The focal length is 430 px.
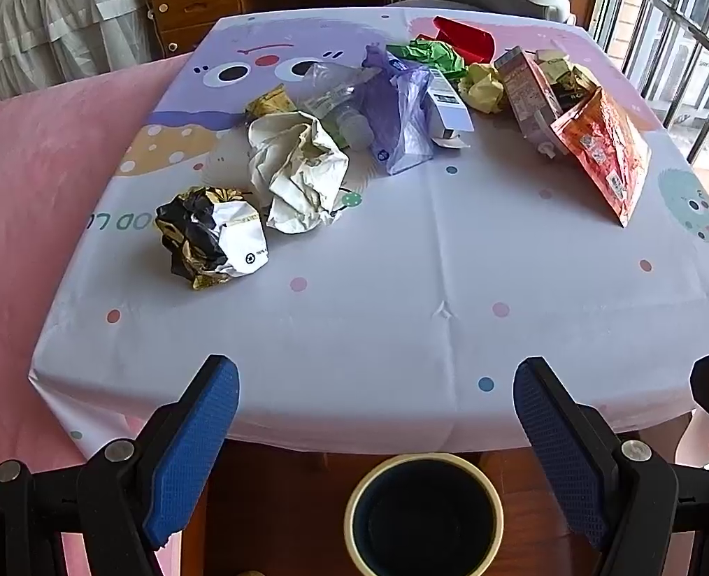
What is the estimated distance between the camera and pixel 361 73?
41.4cm

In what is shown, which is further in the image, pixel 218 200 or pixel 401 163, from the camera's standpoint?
pixel 401 163

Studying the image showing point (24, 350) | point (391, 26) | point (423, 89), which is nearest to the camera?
point (423, 89)

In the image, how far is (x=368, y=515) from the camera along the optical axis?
72.9 centimetres

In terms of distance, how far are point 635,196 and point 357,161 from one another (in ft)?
0.931

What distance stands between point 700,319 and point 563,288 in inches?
5.57

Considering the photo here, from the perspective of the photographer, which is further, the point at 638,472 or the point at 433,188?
the point at 433,188

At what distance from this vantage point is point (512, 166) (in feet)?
1.282

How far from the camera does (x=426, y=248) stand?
33.9 centimetres

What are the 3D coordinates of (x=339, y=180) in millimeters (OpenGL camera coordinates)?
(-13, 89, -350)

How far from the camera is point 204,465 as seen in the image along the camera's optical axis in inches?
3.58

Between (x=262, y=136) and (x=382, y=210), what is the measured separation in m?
0.122

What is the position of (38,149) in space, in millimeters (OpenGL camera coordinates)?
(-676, 275, -697)

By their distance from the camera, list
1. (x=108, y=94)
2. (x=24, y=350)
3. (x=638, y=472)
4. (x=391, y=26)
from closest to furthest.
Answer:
(x=638, y=472), (x=24, y=350), (x=391, y=26), (x=108, y=94)

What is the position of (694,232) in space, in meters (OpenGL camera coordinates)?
(0.346, 0.050, -0.337)

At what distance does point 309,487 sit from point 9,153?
995mm

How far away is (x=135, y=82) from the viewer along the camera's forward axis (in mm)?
799

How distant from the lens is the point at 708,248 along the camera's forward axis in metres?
0.325

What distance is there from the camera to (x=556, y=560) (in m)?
0.721

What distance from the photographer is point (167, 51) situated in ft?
4.531

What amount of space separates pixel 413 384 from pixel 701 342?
0.251 m

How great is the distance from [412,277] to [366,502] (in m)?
0.544
